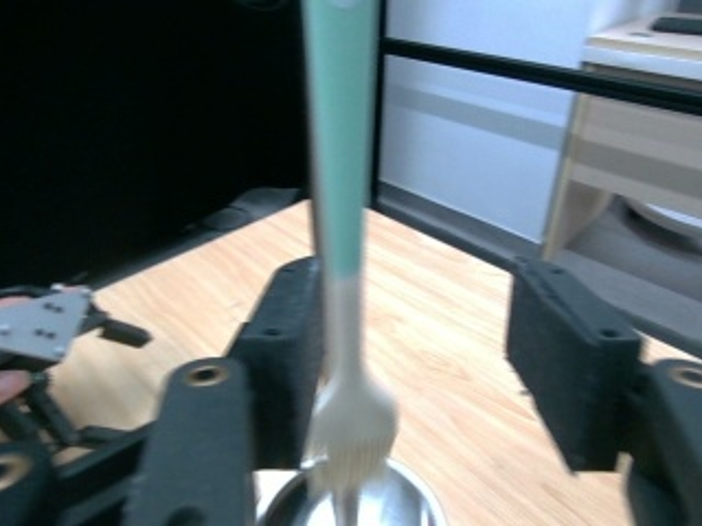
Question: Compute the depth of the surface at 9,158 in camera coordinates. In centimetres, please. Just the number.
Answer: 110.2

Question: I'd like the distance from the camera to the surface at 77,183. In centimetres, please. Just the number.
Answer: 123.1

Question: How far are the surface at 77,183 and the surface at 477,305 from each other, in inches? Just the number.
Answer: 43.4

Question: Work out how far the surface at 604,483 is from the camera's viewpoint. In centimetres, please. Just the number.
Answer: 37.1

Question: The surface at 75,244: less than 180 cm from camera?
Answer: Yes

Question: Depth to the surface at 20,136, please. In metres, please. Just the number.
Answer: 1.101

